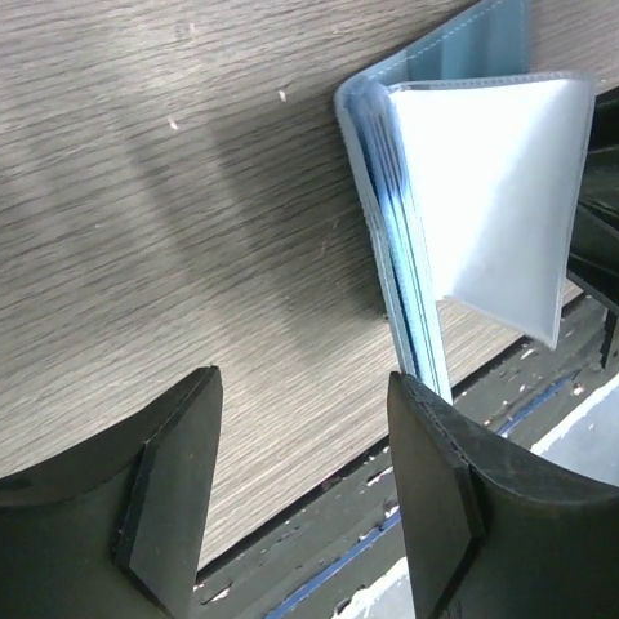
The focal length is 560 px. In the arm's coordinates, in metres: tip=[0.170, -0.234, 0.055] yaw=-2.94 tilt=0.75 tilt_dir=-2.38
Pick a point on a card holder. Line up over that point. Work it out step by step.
Card holder: pixel (466, 129)
Going straight down, the gripper lands at: (216, 316)
Gap right in the image: about 0.071 m
Gap up in the image: about 0.056 m
Image right, in the arm's axes = (cos(yaw), sin(yaw)) = (cos(-2.94), sin(-2.94)) = (-0.980, -0.200)
Image up, in the arm's axes = (-sin(yaw), cos(yaw)) = (0.200, -0.980)
Move = gap right * image right + gap up * image up = 0.071 * (-0.980, -0.200) + 0.056 * (0.200, -0.980) = (-0.058, -0.069) m
Target = tip + move = (0.170, -0.234) + (-0.058, -0.069) = (0.112, -0.303) m
Distance to move = sqrt((-0.058)^2 + (-0.069)^2) = 0.090 m
Lined up to begin with (within 0.02 m)? 0.090 >= 0.02, so no
